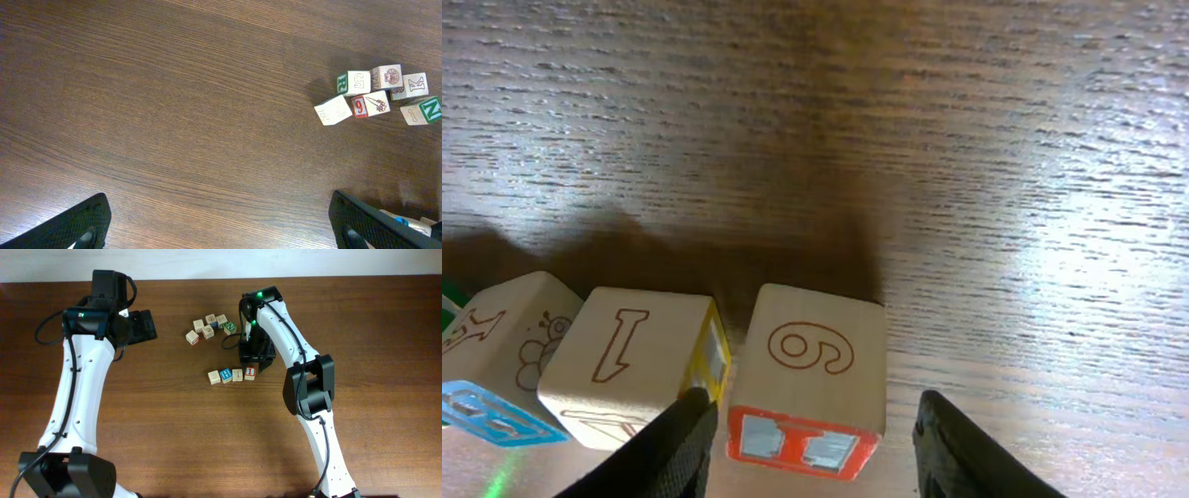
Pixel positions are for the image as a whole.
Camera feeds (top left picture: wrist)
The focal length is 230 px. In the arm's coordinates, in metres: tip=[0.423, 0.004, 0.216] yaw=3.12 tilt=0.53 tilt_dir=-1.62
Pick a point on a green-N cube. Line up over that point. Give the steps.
Green-N cube: pixel (431, 109)
Where the gripper would land: (219, 161)
Error right in the picture ≈ 0.283 m
Error up in the picture ≈ 0.072 m
Picture right, in the arm's axes = (cos(yaw), sin(yaw)) = (cos(3.12), sin(3.12)) = (-1.000, 0.022)
Picture up, in the arm's axes = (-sin(yaw), cos(yaw)) = (-0.022, -1.000)
Move = error right * picture right + error up * picture up = 0.283 * (-1.000, 0.022) + 0.072 * (-0.022, -1.000) = (-0.285, -0.066) m
Target = tip + move = (0.423, 0.004) + (-0.285, -0.066) = (0.138, -0.062) m
Distance to move = sqrt((-0.285)^2 + (-0.066)^2) = 0.293 m
Lined up already (within 0.02 m)? 0.293 >= 0.02, so no
